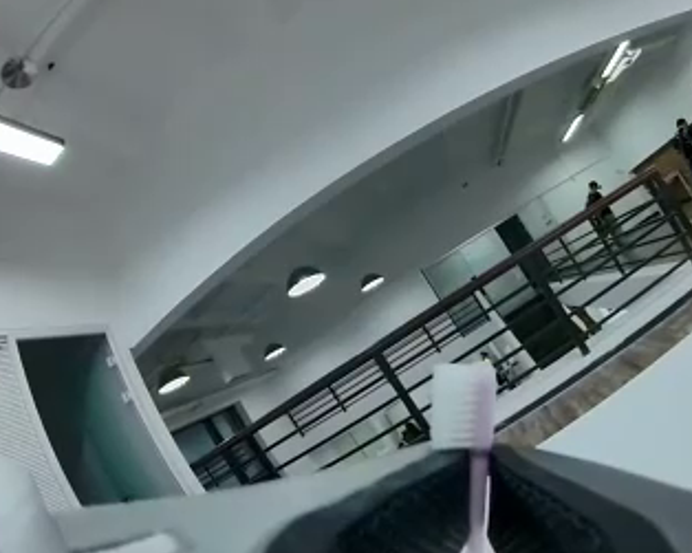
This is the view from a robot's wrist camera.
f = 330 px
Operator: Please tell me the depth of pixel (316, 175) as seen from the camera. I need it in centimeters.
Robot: about 254.0 cm
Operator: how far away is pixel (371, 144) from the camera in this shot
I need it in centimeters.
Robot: about 240.8 cm
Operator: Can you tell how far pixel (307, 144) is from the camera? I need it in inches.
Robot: about 101.4 in
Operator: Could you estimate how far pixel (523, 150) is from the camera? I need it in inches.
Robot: about 228.8 in
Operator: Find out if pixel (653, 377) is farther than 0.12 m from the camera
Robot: yes
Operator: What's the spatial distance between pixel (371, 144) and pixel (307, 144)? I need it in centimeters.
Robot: about 50.6 cm
